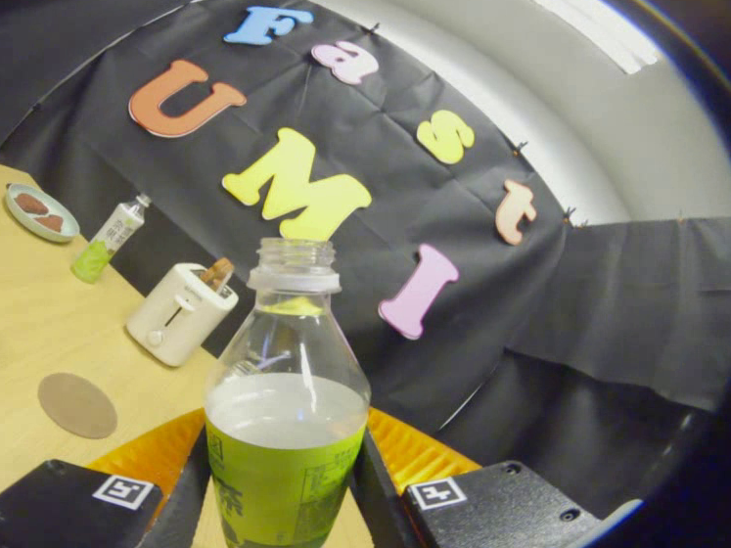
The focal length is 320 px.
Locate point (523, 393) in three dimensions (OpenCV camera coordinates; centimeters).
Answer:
(50.5, 39.5, 80.0)

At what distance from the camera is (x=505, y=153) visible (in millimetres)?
1057

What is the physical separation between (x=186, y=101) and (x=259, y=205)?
453mm

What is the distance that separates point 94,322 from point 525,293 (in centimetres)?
124.5

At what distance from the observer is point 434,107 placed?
3.142 feet

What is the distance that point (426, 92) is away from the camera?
941 millimetres

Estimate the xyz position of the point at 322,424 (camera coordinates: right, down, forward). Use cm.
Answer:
(-1.1, 5.6, 9.1)

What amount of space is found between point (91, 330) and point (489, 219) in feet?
3.84

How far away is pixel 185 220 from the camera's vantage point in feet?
2.28

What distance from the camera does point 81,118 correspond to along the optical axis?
0.53m

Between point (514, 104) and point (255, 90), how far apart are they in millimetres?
1029

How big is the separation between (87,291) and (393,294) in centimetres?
77.5

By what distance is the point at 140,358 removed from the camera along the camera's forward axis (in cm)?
39.9

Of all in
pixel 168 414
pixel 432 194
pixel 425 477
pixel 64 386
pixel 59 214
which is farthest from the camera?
pixel 432 194

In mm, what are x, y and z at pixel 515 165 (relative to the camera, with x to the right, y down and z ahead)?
(632, -484, 1093)

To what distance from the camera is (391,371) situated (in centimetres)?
90.5

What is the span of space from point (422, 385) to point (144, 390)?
79.3cm

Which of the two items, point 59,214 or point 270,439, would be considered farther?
point 59,214

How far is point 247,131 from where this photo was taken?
768 mm

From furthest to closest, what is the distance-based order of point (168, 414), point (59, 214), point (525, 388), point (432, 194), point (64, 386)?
point (432, 194) → point (525, 388) → point (59, 214) → point (168, 414) → point (64, 386)

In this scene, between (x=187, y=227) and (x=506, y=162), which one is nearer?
(x=187, y=227)

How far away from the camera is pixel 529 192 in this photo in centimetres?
112.5

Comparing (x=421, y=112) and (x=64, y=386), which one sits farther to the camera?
(x=421, y=112)
